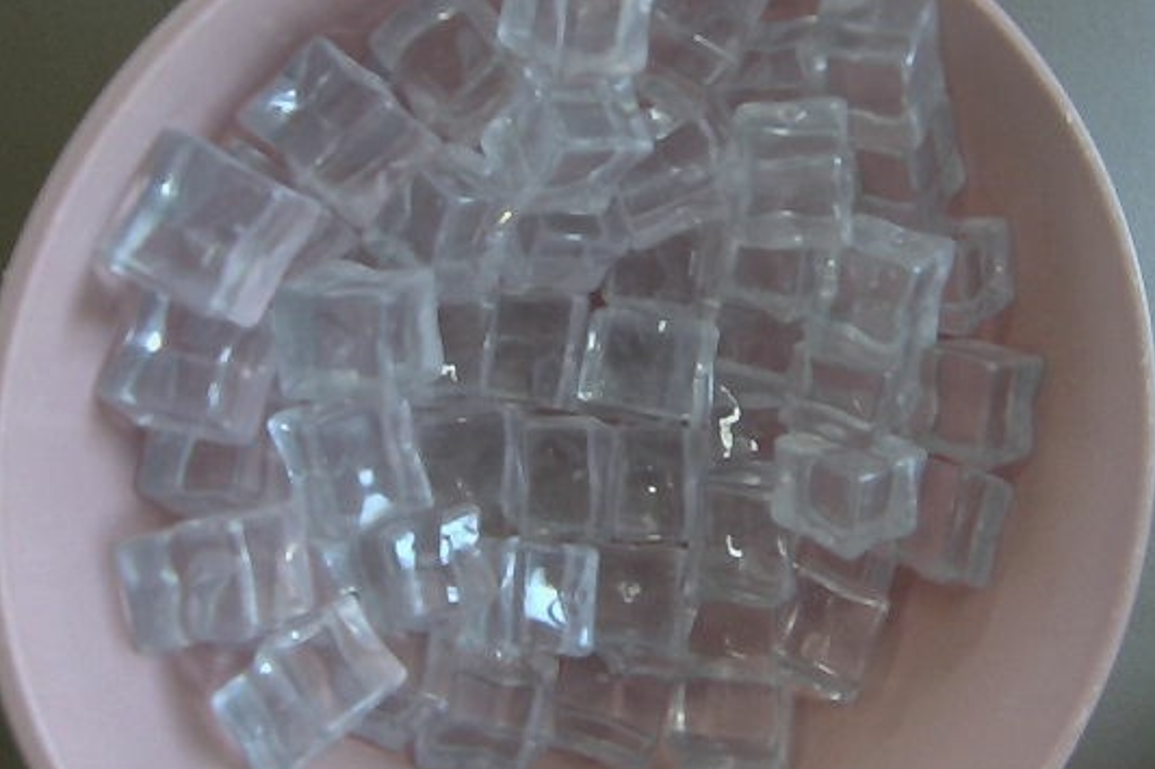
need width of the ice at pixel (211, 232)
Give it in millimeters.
The true width of the ice at pixel (211, 232) is 25 millimeters.
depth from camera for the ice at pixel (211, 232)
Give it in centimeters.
The z-distance from the camera to the ice at pixel (211, 232) is 15.4 centimeters.
